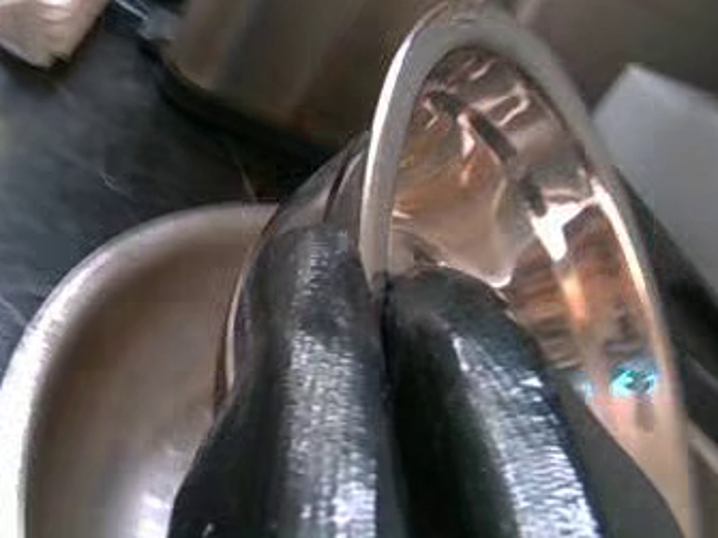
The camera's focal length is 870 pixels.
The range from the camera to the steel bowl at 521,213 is 20.2 cm.
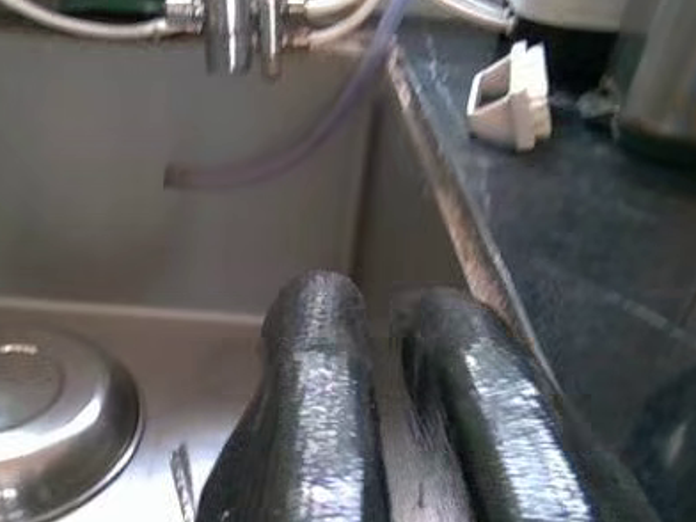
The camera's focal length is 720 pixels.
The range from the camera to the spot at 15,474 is 40.7 cm.
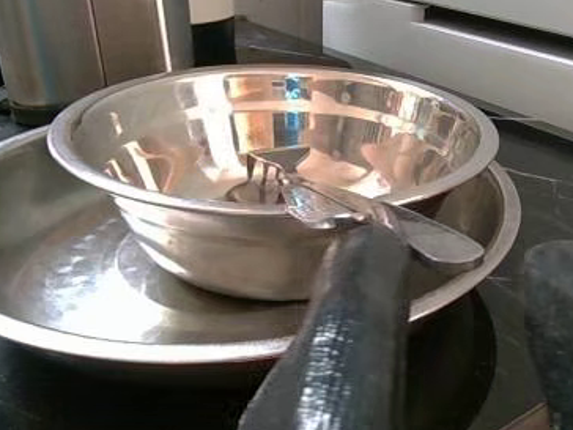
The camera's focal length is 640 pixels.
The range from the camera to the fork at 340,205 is 19.2 cm.
